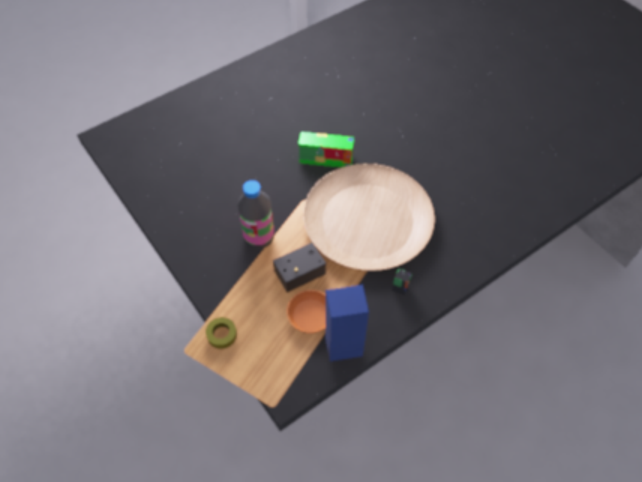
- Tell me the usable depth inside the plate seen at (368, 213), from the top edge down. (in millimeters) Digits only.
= 23
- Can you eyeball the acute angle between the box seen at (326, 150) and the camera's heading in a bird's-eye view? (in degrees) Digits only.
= 82
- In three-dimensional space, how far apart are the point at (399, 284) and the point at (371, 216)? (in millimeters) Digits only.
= 186
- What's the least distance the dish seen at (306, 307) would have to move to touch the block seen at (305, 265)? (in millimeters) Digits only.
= 20
